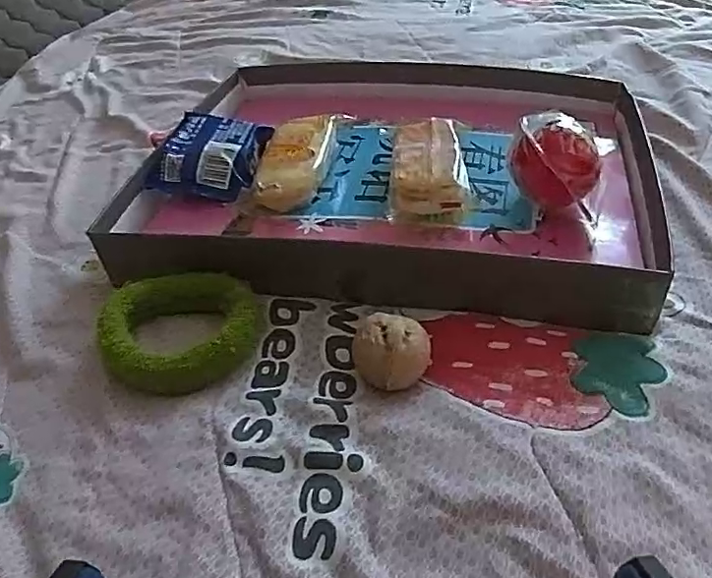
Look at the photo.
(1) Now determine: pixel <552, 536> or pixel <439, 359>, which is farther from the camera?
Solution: pixel <439, 359>
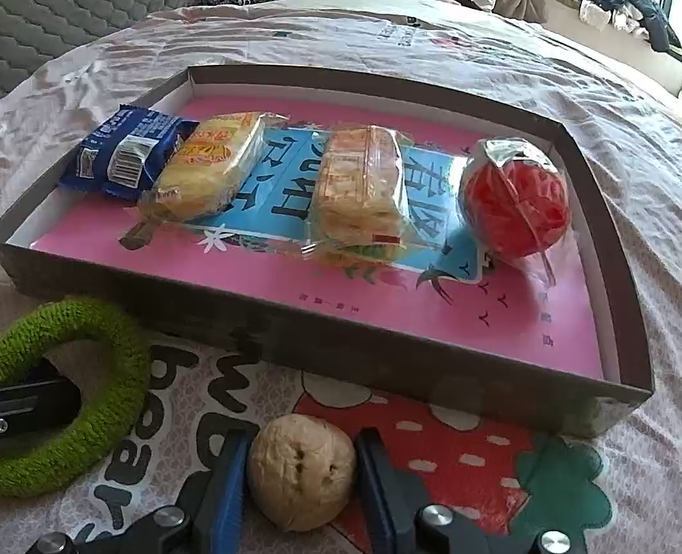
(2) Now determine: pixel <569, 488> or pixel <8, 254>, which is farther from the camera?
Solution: pixel <8, 254>
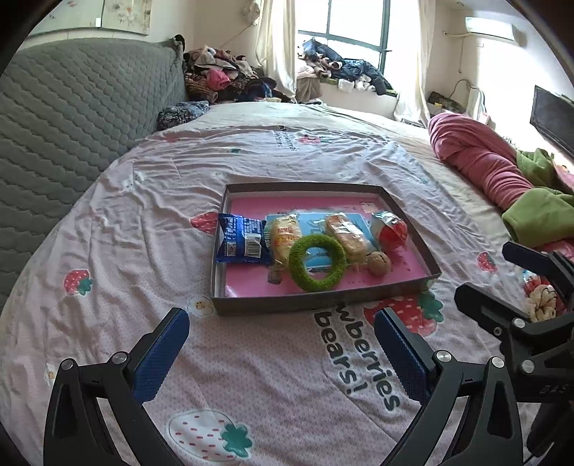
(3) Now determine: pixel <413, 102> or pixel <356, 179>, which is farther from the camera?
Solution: pixel <413, 102>
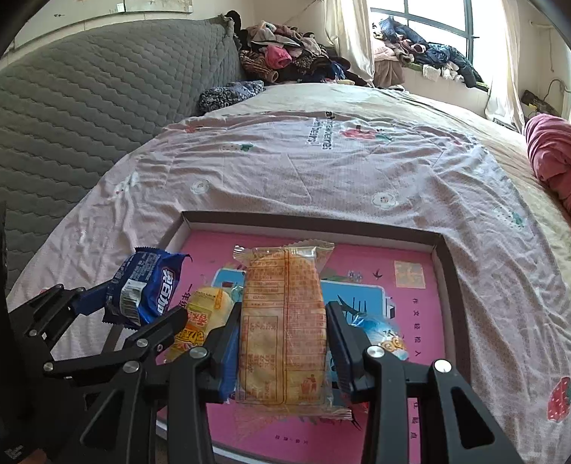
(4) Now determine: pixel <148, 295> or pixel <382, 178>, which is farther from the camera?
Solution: pixel <382, 178>
